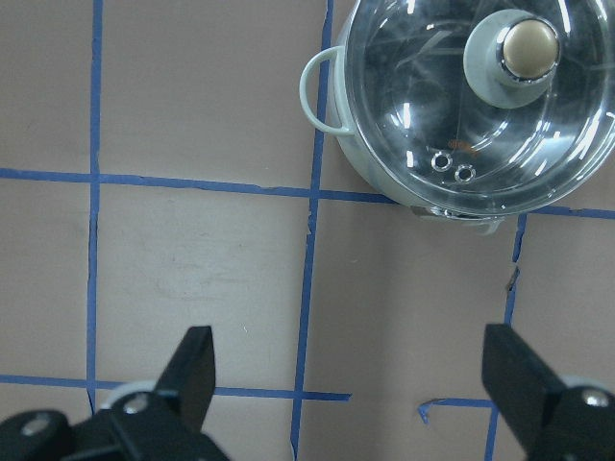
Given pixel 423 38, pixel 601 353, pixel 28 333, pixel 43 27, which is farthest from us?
pixel 601 353

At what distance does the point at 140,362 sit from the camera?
0.510 metres

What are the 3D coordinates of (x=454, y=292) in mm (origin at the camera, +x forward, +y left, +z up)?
(517, -159, -73)

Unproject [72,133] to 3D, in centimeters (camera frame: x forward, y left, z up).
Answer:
(47.5, 25.7, 10.1)

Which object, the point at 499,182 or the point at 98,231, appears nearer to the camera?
the point at 499,182

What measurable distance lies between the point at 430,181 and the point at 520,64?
0.110 meters

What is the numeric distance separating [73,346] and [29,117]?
0.253 m

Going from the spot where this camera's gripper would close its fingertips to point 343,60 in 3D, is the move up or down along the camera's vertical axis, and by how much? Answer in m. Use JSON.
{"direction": "up", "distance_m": 0.171}

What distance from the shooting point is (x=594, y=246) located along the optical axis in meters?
0.518

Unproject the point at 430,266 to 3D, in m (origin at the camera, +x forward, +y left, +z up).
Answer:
(0.512, -0.130, -0.043)

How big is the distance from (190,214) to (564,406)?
17.32 inches

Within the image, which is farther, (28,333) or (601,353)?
(601,353)

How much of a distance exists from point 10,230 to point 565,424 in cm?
54.9

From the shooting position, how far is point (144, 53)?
469mm

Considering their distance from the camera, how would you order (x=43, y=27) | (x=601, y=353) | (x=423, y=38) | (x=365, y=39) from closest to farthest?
(x=365, y=39), (x=423, y=38), (x=43, y=27), (x=601, y=353)

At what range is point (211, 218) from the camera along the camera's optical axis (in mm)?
494

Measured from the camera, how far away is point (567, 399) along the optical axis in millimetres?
103

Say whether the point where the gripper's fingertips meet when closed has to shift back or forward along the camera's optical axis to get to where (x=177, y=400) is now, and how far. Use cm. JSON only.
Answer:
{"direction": "back", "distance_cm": 5.0}

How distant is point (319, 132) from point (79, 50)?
0.263 m

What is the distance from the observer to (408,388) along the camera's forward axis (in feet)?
1.733

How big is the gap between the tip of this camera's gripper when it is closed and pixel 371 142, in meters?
0.230

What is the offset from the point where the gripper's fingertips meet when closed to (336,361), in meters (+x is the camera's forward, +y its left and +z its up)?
(0.361, -0.013, -0.115)

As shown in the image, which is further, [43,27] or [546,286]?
[546,286]

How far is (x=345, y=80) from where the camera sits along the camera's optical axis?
35.4 centimetres

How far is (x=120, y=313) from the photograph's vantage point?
0.502m

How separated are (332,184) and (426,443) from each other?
1.078ft

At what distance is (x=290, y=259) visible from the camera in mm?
503
